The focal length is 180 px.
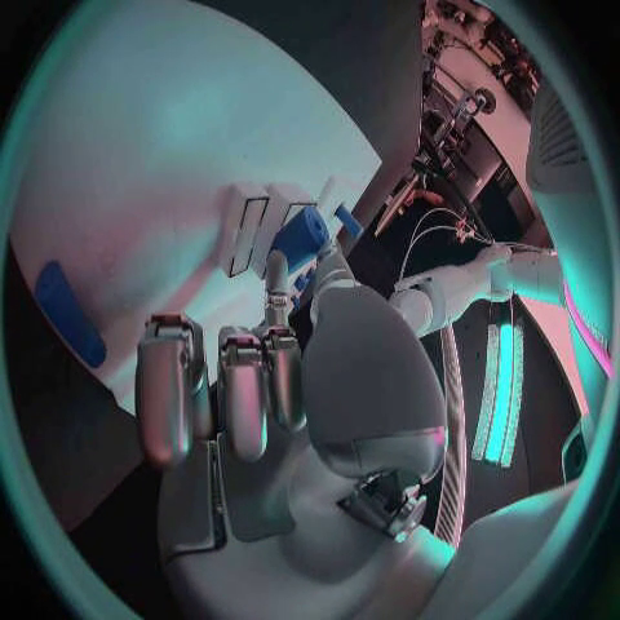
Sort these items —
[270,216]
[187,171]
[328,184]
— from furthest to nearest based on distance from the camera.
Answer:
[328,184], [270,216], [187,171]

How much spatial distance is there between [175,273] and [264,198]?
0.219 ft

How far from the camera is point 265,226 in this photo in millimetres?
115

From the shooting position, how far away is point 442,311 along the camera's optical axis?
0.302m

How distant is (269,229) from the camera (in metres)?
0.117

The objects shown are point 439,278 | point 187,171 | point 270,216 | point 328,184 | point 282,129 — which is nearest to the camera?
point 187,171

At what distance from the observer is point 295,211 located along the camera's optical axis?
0.116 metres

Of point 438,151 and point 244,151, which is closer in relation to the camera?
point 244,151

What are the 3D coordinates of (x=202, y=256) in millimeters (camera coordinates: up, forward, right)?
(27, 100, -68)

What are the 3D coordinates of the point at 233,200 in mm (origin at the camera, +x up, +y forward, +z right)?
(51, 91, -43)

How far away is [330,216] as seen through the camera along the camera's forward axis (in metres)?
0.218

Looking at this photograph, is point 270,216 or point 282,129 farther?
point 270,216

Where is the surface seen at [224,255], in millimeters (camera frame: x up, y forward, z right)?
(31, 114, -58)

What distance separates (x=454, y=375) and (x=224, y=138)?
2745mm

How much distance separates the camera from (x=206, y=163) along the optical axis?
64 millimetres

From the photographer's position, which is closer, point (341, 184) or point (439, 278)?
point (341, 184)

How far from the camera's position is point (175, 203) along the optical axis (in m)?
0.064

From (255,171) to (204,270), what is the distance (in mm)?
65

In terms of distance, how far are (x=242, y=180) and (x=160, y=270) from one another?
63 mm

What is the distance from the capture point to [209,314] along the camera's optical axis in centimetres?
14.8

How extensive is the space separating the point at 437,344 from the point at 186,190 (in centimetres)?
306.1

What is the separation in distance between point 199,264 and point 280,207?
0.207 feet

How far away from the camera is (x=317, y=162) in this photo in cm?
12.7
